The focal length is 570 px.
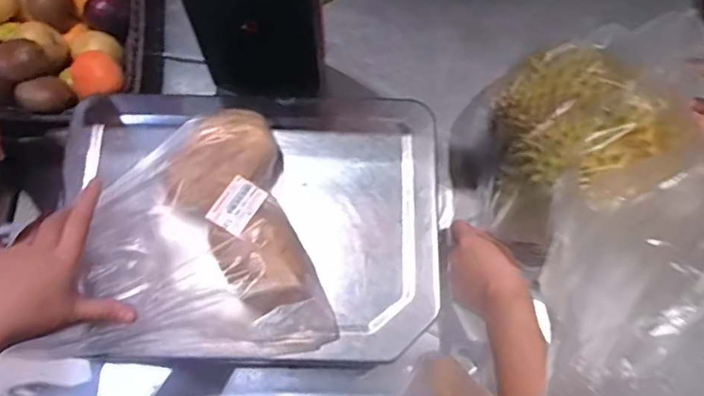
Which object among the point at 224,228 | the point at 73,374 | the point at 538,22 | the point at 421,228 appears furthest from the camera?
the point at 538,22

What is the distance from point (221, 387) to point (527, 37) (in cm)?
58.6

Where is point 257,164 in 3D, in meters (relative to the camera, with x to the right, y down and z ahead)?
(-0.088, -0.031, 0.528)

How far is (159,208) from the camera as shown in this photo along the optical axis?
0.49 m

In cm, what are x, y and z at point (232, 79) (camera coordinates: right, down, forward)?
(-13.9, -13.7, 66.4)

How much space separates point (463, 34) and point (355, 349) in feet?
1.53

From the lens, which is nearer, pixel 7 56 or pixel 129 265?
pixel 129 265

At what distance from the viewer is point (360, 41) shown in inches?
30.62

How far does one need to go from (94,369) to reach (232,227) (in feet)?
0.95

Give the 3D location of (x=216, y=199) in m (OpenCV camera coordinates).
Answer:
(-0.119, 0.002, 0.499)

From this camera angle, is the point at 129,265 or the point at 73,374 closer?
the point at 129,265

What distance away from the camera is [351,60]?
0.76m

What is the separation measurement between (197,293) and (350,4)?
0.49 m

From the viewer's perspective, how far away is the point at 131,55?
69.0 cm

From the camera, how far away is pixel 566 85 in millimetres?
602

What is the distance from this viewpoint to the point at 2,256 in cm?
45.0

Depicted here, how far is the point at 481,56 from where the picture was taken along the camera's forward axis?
76.6cm

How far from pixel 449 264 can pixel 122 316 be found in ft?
1.15

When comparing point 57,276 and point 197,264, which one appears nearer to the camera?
point 57,276

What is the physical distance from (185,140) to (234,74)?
0.533ft

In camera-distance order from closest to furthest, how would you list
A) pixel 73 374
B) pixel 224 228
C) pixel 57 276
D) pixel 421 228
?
1. pixel 57 276
2. pixel 224 228
3. pixel 421 228
4. pixel 73 374

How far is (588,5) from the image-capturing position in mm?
775

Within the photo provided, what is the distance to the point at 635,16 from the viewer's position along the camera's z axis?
77.5 cm
